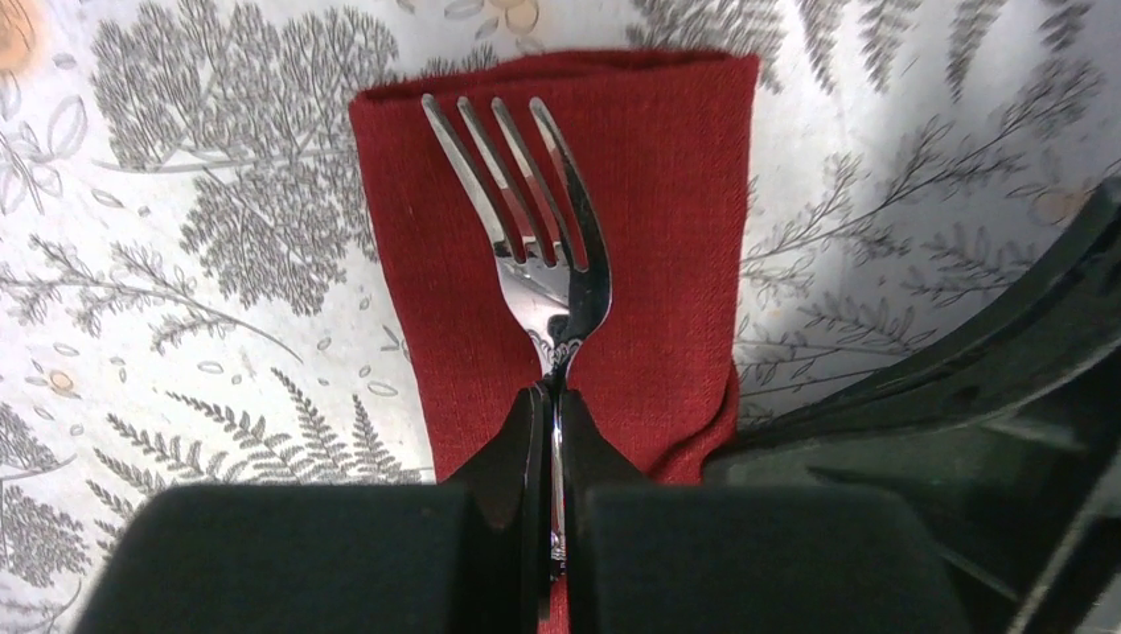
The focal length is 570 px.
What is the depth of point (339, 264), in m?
0.170
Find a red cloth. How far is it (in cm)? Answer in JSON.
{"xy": [652, 108], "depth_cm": 13.9}
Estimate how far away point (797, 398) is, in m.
0.176
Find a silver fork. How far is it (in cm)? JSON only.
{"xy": [558, 293], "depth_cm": 13.5}
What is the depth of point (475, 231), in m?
0.155
